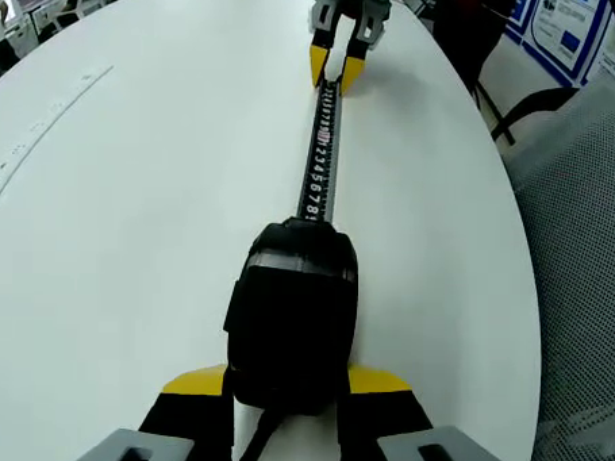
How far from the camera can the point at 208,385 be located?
8.5 cm

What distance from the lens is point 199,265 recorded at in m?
0.179

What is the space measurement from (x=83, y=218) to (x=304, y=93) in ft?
0.836

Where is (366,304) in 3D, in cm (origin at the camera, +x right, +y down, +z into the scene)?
(3.7, 4.6, 17.3)

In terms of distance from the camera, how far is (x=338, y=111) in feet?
0.892

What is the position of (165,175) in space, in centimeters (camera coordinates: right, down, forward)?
(-12.0, -4.7, 21.8)

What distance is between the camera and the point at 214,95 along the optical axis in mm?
283

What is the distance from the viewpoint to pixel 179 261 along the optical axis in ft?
0.589

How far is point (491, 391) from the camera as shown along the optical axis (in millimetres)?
141

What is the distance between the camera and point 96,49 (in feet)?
1.358

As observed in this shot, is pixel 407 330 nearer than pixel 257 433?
No

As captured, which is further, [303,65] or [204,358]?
[303,65]

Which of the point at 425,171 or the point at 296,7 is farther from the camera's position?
the point at 296,7

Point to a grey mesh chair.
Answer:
(612, 291)

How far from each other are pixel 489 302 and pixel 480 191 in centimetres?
10.9

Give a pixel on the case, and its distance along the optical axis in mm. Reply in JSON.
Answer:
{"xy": [291, 314], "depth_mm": 95}

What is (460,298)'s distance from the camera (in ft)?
0.580

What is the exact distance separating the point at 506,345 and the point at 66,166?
432mm

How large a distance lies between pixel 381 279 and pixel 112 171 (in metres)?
0.249
